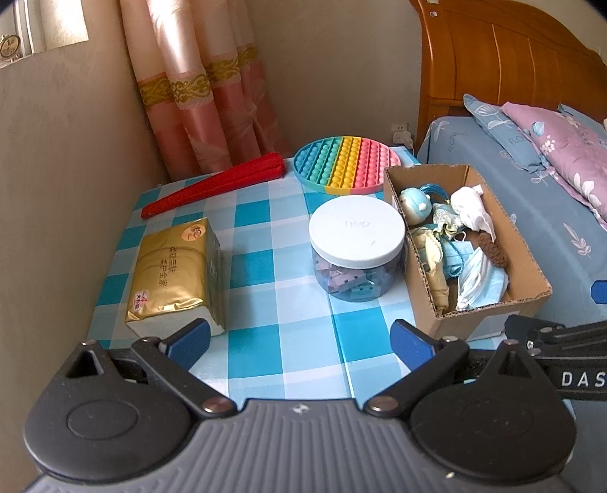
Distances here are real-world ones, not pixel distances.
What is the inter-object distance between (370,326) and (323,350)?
0.055 m

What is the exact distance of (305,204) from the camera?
433 millimetres

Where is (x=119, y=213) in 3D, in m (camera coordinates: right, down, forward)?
(-0.335, -0.076, 0.441)

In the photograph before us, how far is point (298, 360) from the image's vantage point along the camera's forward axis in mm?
264

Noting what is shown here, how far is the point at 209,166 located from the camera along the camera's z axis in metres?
0.591

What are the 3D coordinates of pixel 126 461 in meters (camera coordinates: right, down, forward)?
(-0.034, 0.040, 0.036)

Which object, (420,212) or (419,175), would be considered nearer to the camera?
(420,212)

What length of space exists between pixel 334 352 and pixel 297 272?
4.48 inches

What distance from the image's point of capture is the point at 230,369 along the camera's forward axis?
262 millimetres

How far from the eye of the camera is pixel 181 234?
318 millimetres

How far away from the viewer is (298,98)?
1.043 m

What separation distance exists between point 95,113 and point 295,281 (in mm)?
453

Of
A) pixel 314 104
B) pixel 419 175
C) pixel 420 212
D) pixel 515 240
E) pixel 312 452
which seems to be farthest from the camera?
pixel 314 104

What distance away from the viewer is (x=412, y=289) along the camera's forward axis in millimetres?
280

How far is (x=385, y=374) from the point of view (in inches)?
9.53

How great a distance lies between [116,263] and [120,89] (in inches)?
14.58

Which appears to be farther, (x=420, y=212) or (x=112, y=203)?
(x=112, y=203)

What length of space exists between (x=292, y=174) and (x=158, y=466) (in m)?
0.496

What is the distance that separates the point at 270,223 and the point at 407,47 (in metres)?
1.067

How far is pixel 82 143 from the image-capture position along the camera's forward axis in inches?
12.78

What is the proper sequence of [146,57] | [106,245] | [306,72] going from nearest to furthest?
[106,245], [146,57], [306,72]

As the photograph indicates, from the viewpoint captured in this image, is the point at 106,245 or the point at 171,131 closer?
the point at 106,245

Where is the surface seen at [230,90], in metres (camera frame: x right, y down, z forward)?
(-0.164, -0.380, 0.563)
